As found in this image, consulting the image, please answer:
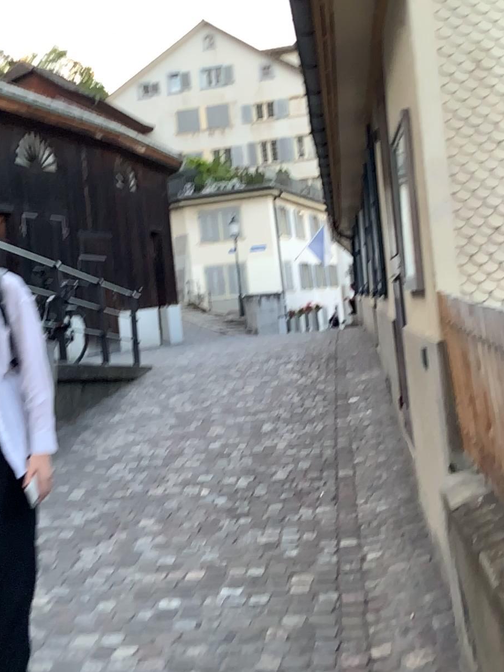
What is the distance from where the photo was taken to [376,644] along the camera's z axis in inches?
128

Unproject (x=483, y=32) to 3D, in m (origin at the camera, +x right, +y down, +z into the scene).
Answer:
(0.80, -1.05, 2.93)

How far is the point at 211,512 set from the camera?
5118 mm

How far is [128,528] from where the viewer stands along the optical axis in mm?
4997

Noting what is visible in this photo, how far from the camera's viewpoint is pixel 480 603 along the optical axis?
2.04 meters

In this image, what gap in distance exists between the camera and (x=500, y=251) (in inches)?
117

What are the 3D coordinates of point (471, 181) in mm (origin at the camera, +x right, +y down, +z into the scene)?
(759, -532, 2971)

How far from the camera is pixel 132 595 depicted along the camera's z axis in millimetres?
4041

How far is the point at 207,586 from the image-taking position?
403 cm

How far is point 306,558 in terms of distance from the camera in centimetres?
423

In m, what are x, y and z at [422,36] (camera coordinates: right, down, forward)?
(0.59, -1.04, 2.96)

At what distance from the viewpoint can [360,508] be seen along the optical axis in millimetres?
4872
